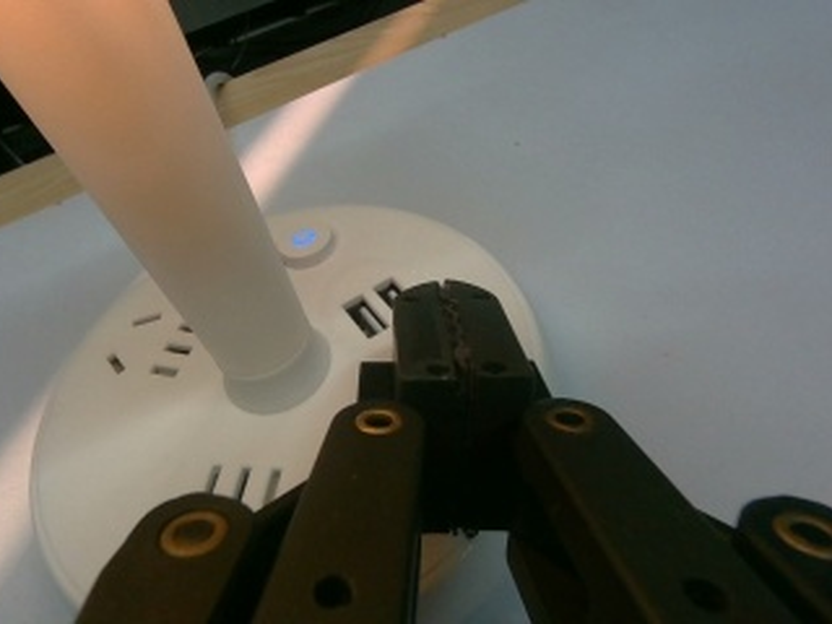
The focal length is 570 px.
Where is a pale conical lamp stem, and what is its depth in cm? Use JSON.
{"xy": [89, 58], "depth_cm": 6.6}
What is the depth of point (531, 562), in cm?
7.3
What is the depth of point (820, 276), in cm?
15.2
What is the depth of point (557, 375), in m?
0.148
